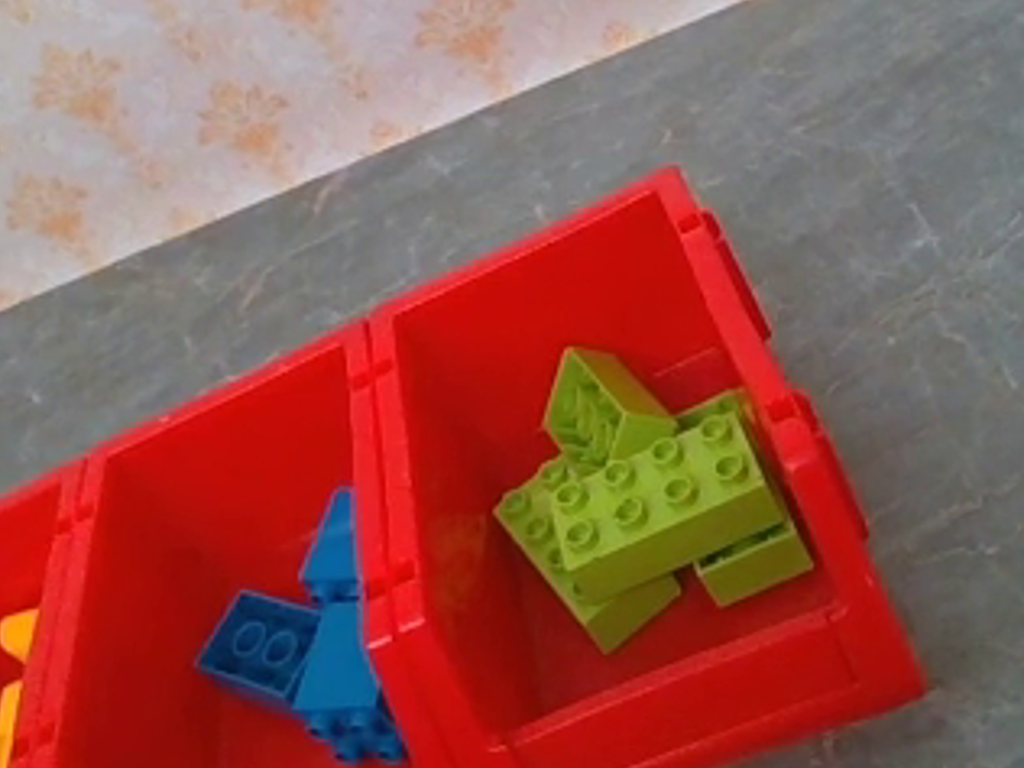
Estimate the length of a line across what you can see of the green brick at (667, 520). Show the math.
True span ≈ 3.6 cm
Edge pixels: (638, 455), (687, 565)
Span in pixels = sqrt((687 - 638)^2 + (565 - 455)^2) = 120 px
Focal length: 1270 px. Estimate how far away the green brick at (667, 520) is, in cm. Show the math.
Depth = focal length * true span / span in pixels = 1270 * 3.6 / 120 = 38.1 cm
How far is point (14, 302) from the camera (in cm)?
81.1
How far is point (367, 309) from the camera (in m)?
0.595
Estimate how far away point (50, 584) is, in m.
0.424
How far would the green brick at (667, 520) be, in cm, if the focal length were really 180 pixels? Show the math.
Depth = focal length * true span / span in pixels = 180 * 3.6 / 120 = 5.4 cm
